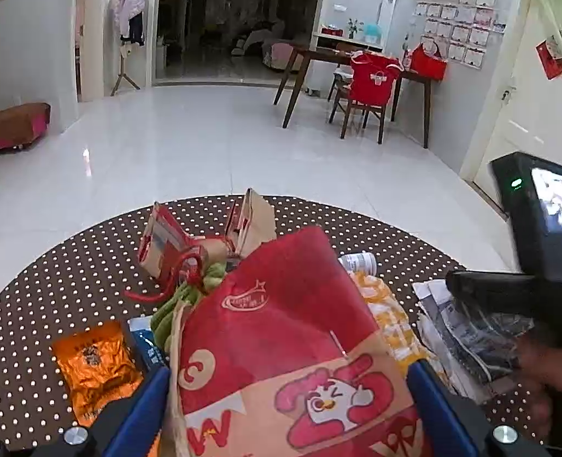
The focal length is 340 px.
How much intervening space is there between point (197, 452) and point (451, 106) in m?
3.279

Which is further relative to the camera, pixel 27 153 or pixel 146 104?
pixel 146 104

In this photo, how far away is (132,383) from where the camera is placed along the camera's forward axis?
0.193m

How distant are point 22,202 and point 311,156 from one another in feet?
6.530

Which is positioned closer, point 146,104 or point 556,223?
point 556,223

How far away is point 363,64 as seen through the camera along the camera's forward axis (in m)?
2.444

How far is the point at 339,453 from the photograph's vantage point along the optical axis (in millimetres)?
78

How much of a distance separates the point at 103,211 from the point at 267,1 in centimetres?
450.0

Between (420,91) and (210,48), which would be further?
(210,48)

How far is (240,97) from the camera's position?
3.757 meters

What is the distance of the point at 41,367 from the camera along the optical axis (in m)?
0.195

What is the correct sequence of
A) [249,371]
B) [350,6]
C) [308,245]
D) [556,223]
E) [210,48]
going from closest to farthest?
[249,371] → [308,245] → [556,223] → [350,6] → [210,48]

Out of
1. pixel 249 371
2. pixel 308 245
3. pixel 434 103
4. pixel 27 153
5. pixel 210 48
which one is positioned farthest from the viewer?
pixel 210 48

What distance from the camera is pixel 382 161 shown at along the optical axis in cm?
258.3

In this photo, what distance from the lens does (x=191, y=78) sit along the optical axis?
4.254 metres

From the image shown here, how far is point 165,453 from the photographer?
8.3 cm

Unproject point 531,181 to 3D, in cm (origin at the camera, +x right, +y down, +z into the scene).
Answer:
(14.9, -3.4, 16.1)

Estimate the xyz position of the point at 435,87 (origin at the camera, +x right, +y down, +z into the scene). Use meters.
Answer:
(1.491, -1.441, 2.870)

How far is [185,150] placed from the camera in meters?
2.304

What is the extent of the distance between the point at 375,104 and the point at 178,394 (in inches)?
115.74

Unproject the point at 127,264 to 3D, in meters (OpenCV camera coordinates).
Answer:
(-0.146, 0.031, 0.297)

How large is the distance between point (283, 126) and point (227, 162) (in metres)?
0.950

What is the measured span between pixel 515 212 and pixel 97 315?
1.040 feet
